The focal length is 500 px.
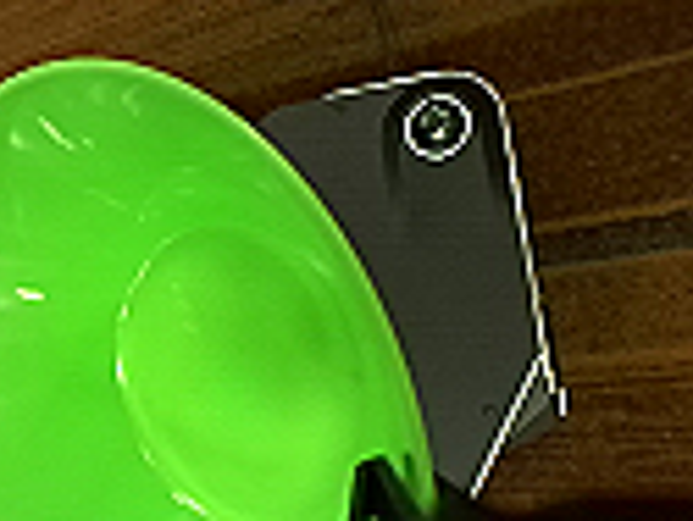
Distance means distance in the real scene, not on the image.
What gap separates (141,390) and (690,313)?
685 millimetres

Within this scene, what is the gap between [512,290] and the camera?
450 mm

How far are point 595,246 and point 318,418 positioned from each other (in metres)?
0.620

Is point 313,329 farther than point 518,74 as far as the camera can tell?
No

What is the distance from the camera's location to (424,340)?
463 millimetres

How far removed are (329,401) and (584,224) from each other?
62.1 centimetres

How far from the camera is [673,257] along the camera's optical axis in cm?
65.2

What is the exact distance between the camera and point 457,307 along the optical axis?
1.500 feet

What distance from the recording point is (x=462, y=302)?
0.456m

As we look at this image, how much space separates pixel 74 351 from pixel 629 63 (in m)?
0.718

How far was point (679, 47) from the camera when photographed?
2.099 feet

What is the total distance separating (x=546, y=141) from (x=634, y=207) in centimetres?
13.9

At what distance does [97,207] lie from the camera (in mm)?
159

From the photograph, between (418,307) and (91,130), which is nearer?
(91,130)

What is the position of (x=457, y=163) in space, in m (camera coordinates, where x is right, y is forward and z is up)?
(0.101, 0.467, 0.089)

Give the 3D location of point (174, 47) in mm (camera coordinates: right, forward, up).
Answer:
(-285, 814, 355)

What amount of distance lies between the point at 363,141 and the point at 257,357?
366 mm

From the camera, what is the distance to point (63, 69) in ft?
0.415

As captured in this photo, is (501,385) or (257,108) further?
(257,108)

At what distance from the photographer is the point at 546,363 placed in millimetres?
444

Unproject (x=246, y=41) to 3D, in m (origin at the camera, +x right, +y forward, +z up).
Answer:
(-0.157, 0.776, 0.344)

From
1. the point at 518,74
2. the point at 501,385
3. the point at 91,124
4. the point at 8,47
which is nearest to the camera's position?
the point at 91,124

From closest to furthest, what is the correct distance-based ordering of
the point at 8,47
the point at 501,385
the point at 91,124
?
1. the point at 91,124
2. the point at 501,385
3. the point at 8,47
